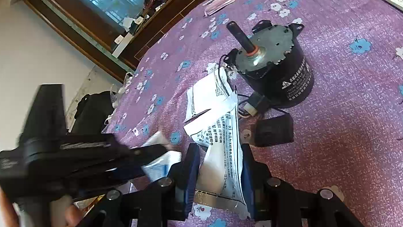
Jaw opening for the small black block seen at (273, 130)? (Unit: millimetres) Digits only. 23
